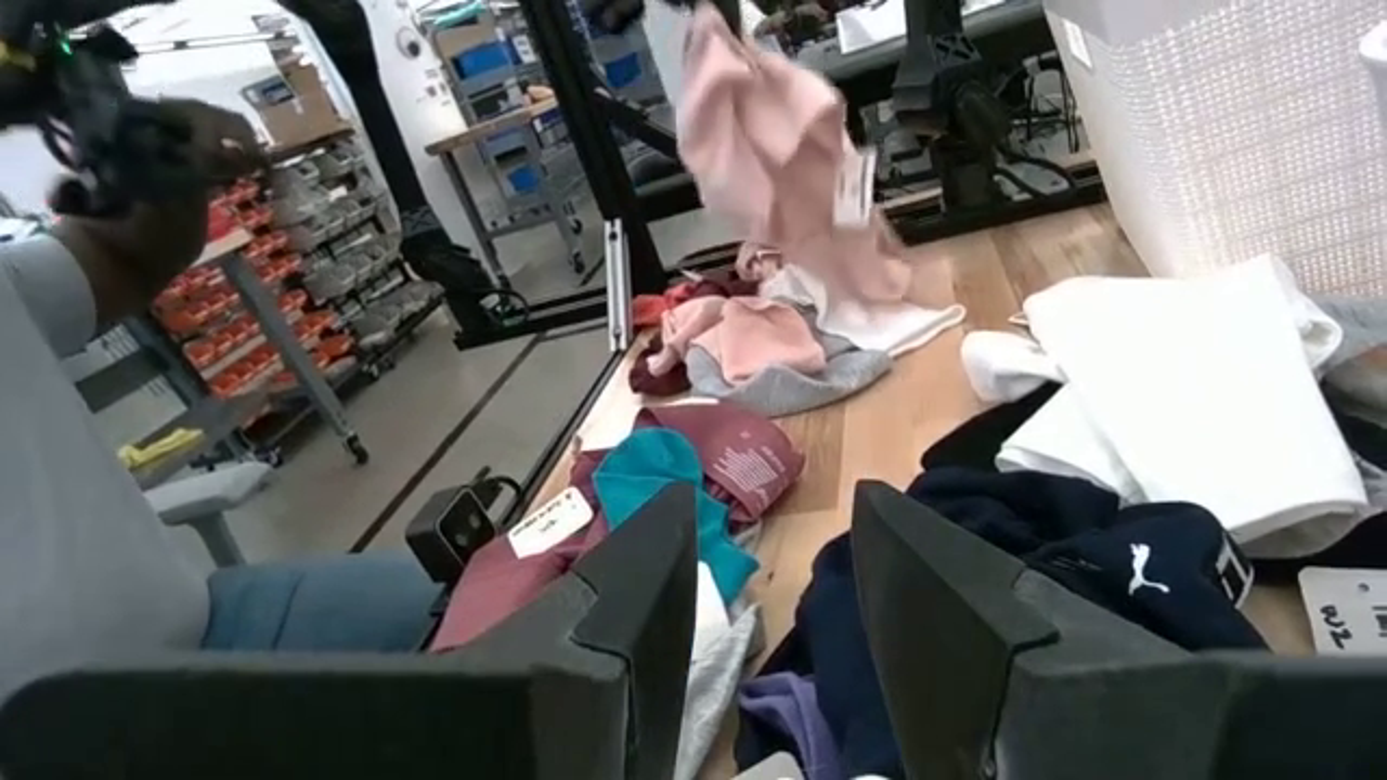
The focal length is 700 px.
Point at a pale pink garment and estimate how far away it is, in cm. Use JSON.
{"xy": [763, 137], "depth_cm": 49.8}
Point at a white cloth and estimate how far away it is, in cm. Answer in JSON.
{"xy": [893, 328], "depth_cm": 55.2}
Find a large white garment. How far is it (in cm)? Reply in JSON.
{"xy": [1186, 419], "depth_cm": 29.4}
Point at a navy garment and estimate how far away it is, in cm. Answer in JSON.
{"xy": [1052, 518], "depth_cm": 29.4}
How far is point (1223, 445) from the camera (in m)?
0.279
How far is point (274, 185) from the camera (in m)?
3.484
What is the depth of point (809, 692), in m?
0.259
